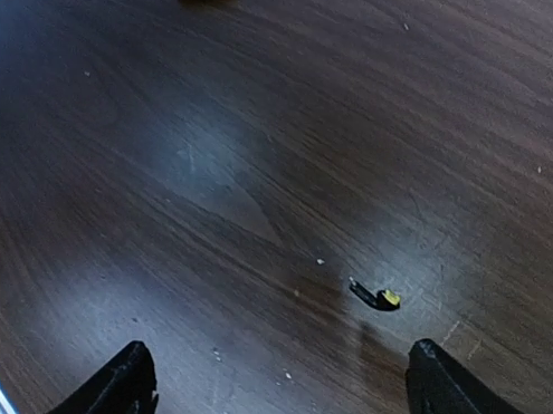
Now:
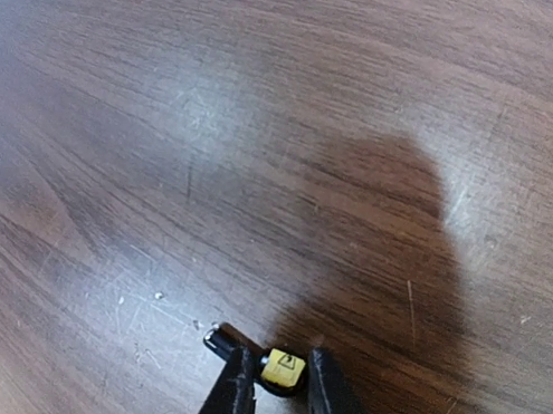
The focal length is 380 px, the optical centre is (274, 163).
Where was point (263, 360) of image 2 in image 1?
[380, 291]
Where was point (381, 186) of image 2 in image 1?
[437, 224]
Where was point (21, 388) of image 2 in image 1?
[169, 323]
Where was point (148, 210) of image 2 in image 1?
[323, 217]
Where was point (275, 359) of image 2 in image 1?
[388, 292]
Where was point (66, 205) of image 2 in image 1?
[261, 206]
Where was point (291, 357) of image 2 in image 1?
[392, 291]
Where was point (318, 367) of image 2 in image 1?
on the gripper
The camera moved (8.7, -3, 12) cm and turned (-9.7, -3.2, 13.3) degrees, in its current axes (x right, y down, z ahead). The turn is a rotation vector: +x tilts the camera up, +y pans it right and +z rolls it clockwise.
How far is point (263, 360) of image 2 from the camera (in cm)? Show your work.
Same point in image 1: (380, 291)
Lens distortion: too large to triangulate
Depth by eye ~ 9.0 cm
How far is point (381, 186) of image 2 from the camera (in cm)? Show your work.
Same point in image 1: (437, 224)
Lens distortion: too large to triangulate
Depth by eye ~ 9.5 cm
